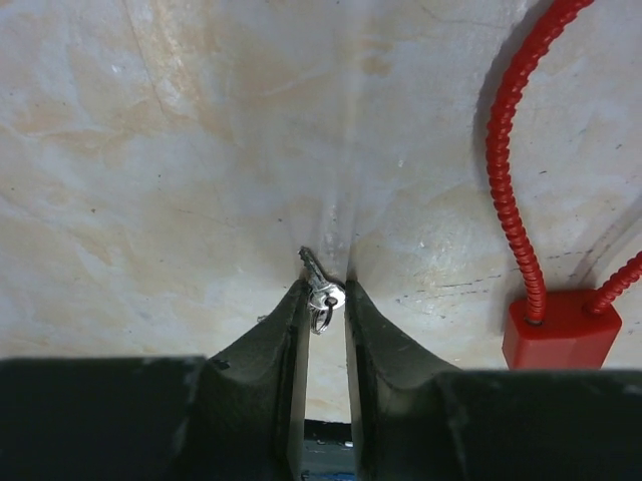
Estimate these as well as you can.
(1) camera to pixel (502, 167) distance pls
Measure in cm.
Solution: 9.9
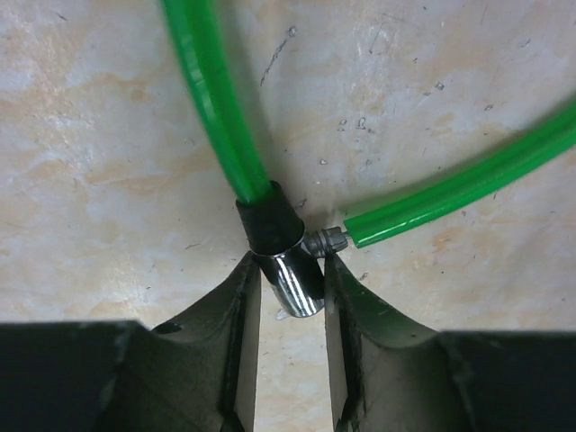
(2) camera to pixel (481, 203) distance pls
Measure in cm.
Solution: 15.0
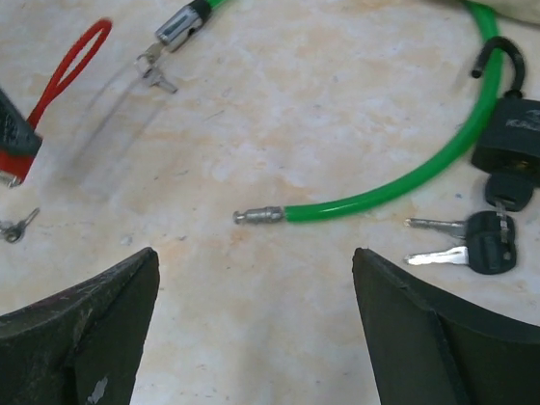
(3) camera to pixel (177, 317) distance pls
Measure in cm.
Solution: 24.5
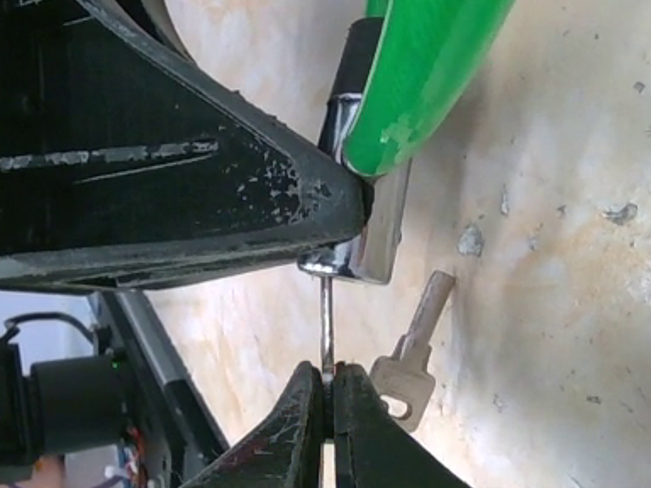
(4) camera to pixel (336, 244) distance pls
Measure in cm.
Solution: 14.2
